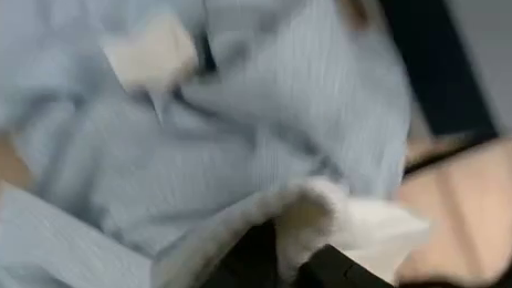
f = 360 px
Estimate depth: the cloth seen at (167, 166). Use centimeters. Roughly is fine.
19 centimeters, roughly.

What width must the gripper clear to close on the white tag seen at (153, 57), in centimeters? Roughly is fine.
I'd put it at 5 centimeters.

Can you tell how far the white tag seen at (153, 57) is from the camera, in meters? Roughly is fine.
Looks like 0.20 meters.

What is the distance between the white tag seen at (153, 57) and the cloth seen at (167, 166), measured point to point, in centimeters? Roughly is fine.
I'd say 6 centimeters.

